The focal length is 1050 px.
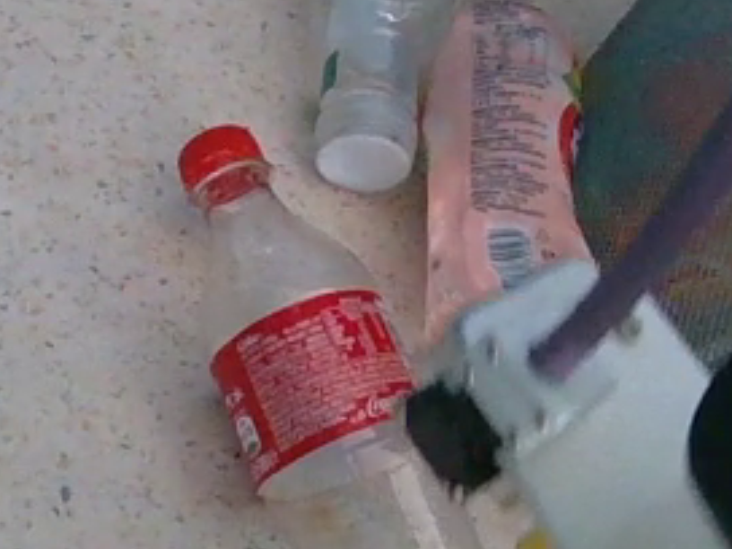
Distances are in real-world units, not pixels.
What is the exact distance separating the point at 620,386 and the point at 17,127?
0.27 m

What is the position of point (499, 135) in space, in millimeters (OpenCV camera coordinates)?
(51, -53, 422)

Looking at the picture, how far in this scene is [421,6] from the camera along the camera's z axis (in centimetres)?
44.4

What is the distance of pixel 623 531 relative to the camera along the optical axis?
0.634 feet

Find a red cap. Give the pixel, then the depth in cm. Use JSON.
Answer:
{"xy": [222, 157], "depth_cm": 37.0}

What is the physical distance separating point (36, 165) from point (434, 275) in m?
0.15

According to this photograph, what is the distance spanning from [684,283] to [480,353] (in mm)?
267

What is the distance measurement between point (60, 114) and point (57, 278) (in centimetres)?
7.4

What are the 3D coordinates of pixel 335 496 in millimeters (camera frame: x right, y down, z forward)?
(-10, 73, 338)

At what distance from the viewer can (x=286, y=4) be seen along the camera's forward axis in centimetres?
49.1

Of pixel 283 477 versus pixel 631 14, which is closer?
pixel 283 477

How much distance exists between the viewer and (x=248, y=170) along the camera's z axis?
0.37 metres

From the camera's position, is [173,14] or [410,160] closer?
[410,160]

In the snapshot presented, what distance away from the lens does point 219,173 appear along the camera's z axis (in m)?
0.37

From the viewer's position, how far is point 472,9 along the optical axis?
1.507ft

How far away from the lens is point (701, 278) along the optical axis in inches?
17.23

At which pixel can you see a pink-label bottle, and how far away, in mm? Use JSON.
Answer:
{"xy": [501, 146], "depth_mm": 419}

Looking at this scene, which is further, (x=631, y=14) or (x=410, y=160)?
(x=631, y=14)

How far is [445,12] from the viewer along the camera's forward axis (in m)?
0.45
